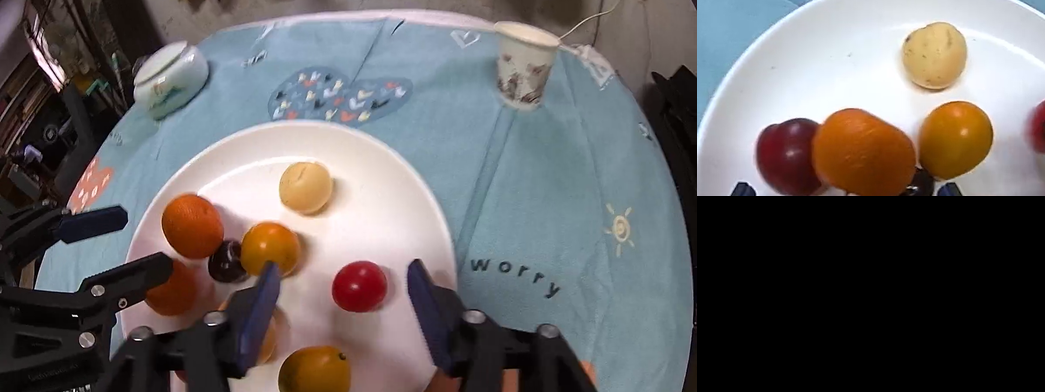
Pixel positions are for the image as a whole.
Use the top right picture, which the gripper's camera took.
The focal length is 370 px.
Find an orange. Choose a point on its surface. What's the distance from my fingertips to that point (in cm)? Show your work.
Where the fingertips would meet: pixel (843, 189), depth ~ 13.1 cm
Orange: pixel (864, 154), depth ~ 13.8 cm
Ahead = object depth - fingertip depth = 13.8 - 13.1 = 0.7 cm
Right of the fingertips ~ 0.8 cm
Down from the fingertips ~ -1.2 cm
Distance = sqrt(ahead**2 + right**2 + down**2) = sqrt(0.7**2 + 0.8**2 + (-1.2)**2) = 1.6 cm
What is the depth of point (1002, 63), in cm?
22.1
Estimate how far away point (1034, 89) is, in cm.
21.2
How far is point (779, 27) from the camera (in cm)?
21.2
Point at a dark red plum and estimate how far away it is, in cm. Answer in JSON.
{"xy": [785, 156], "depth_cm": 16.7}
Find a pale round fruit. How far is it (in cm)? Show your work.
Location: (933, 55)
Edges: (934, 21), (934, 91)
Size in the image = 91 - 21 = 70 px
Real size ~ 3.9 cm
Depth = focal length * real size / size in the image = 370 * 3.9 / 70 = 20.6 cm
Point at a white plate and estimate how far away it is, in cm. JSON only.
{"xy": [845, 25], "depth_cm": 22.7}
